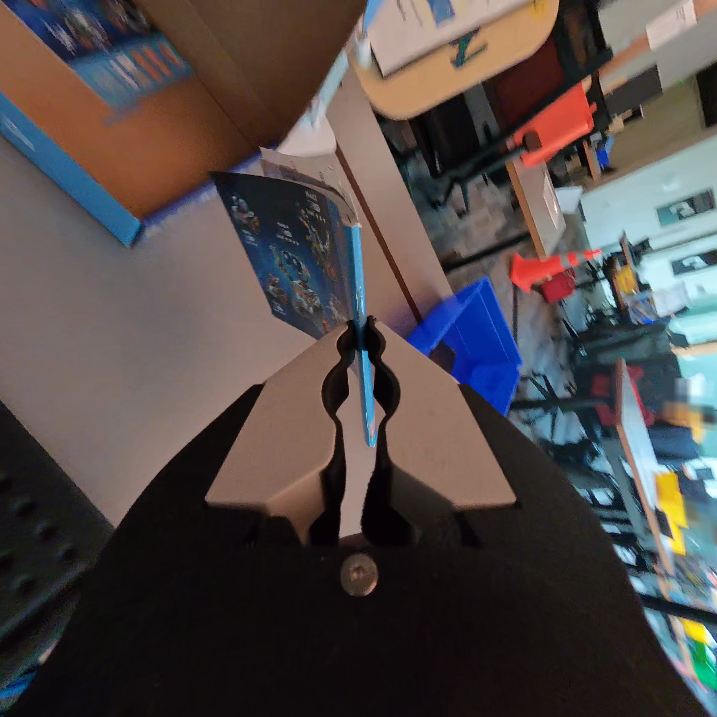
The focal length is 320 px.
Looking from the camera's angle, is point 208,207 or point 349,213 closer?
point 349,213

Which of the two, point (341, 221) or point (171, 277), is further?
point (171, 277)

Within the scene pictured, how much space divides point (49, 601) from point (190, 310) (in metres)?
0.24

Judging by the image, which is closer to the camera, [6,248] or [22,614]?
[22,614]

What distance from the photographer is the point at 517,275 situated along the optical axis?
3.12 m

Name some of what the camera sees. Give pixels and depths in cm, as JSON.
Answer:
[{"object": "pale bench", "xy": [105, 323], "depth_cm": 28.1}]

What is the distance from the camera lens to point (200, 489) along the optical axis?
0.07 metres

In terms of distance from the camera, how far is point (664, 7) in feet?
13.62

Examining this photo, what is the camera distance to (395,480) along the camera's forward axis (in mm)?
71

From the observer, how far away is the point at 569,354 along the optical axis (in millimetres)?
4208

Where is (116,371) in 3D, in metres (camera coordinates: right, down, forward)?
(-0.209, 0.011, 0.280)

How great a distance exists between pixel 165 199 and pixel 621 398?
2.40 metres

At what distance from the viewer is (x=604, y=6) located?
156.48 inches

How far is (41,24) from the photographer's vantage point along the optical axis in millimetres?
280

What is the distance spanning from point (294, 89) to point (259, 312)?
23.8 cm

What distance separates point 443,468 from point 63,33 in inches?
19.07

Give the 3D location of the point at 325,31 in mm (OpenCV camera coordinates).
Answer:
(-28, -279, 269)

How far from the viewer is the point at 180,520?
6.1 centimetres
